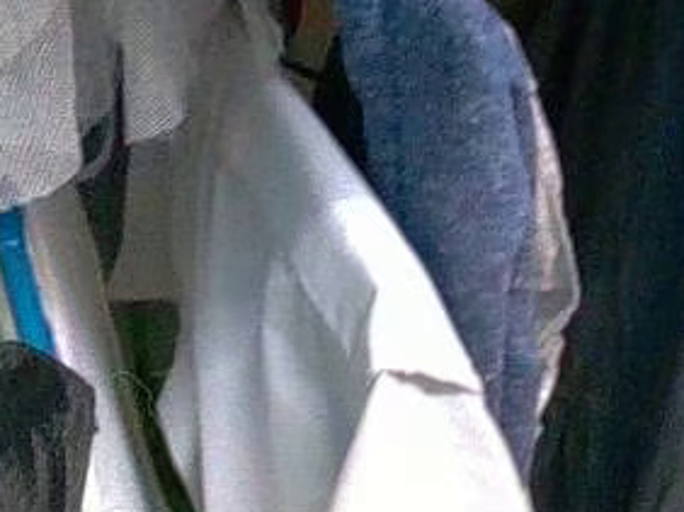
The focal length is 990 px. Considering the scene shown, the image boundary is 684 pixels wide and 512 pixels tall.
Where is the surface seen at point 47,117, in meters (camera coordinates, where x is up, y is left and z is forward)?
(0.024, 0.052, 0.174)

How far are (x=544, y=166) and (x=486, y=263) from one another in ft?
0.079

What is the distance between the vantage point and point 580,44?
1.554 ft

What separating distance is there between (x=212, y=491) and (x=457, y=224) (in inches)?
4.75

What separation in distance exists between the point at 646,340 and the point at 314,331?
0.226 metres

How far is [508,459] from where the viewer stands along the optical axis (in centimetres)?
20.2

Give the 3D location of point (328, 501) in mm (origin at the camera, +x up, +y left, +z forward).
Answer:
(-57, 3, 222)

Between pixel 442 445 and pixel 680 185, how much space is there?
9.74 inches

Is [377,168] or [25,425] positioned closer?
[25,425]

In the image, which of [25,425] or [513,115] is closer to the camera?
[25,425]

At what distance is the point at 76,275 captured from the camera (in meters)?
0.276

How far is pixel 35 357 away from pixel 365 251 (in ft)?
0.428

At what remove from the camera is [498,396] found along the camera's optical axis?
22.1 cm

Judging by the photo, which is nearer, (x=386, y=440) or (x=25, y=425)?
(x=25, y=425)

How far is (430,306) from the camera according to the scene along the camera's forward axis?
0.198 metres

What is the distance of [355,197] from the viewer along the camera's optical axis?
0.223 m

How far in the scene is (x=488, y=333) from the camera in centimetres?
21.7

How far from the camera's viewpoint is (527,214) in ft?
0.690

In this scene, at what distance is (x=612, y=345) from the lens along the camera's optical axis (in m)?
0.434

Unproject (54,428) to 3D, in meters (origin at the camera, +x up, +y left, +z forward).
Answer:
(-0.016, 0.026, 0.087)

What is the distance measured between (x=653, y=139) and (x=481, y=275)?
23.0 centimetres
